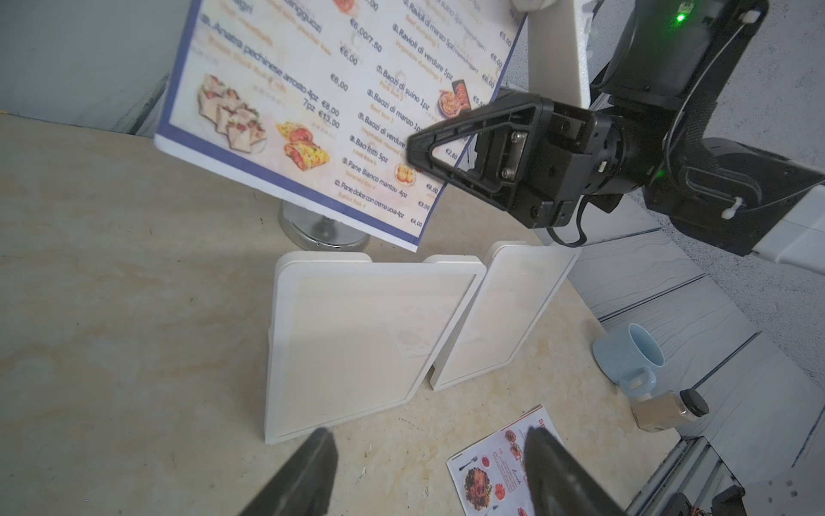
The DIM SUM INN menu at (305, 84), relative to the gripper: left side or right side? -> left
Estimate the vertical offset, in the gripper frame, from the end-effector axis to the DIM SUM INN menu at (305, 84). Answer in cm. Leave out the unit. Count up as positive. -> 10.1
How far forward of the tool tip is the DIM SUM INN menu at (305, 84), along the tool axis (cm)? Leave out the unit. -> 9.5
